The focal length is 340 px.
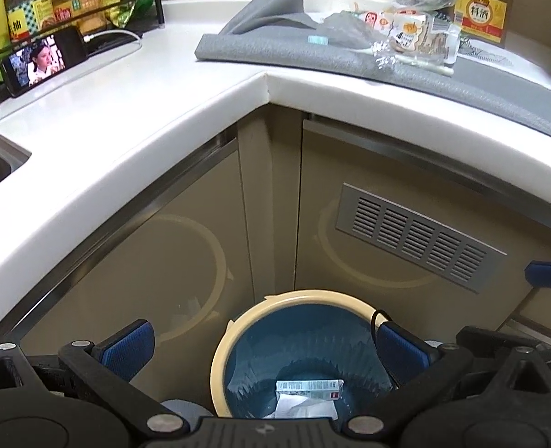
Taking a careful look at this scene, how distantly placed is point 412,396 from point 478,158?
0.303 meters

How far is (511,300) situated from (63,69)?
2.649ft

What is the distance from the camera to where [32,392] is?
0.057m

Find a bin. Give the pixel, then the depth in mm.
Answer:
(231, 338), 512 mm

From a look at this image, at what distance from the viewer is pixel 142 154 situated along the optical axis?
0.886 ft

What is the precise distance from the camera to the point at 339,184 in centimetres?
45.4

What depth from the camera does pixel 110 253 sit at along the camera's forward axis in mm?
286

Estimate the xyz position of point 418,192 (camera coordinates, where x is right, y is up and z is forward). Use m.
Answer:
(0.171, 0.039, 0.387)

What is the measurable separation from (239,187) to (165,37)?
1.251ft

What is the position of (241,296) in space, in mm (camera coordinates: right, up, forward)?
(-59, -123, 574)

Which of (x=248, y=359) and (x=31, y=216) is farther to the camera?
(x=248, y=359)

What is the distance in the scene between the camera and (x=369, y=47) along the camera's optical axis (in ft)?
1.165

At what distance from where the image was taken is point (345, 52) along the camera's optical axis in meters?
0.361

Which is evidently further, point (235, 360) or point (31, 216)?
point (235, 360)

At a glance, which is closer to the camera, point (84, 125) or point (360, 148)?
point (84, 125)

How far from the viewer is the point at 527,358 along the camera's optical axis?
0.243 feet

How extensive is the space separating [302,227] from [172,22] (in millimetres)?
550

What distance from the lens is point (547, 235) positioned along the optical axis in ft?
1.007

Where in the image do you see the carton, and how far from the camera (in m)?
(309, 390), 0.641 m
